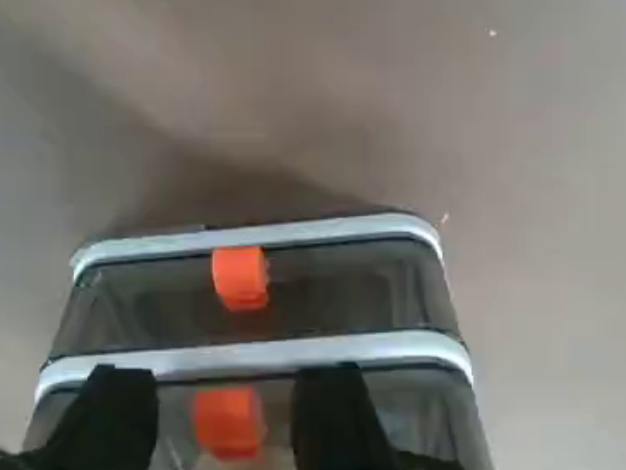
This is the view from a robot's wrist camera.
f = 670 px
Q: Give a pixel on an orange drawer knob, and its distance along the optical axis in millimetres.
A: (227, 421), 164 millimeters
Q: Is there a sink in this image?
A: No.
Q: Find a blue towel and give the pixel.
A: No blue towel visible.
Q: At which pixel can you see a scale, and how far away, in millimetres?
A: Not in view.
